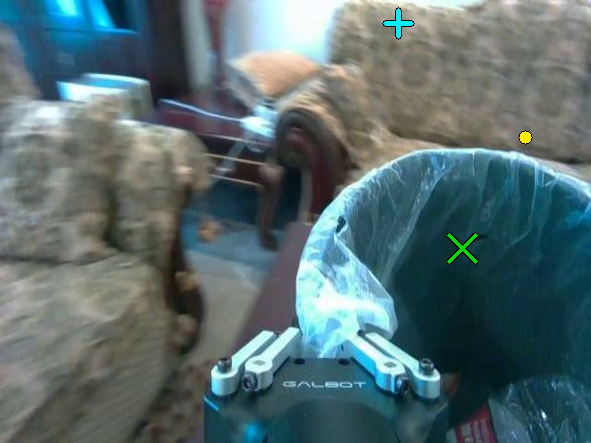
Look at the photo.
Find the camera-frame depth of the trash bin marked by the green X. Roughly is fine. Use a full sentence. The camera sees the trash bin marked by the green X at a depth of 1 foot.
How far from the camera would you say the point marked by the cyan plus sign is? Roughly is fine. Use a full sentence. The image puts the point marked by the cyan plus sign at a depth of 5 feet.
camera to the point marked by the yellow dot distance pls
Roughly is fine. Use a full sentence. Seen from the camera, the point marked by the yellow dot lies at a depth of 5 feet.
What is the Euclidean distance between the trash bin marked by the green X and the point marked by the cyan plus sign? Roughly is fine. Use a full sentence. The real-world distance between the trash bin marked by the green X and the point marked by the cyan plus sign is approximately 5 feet.
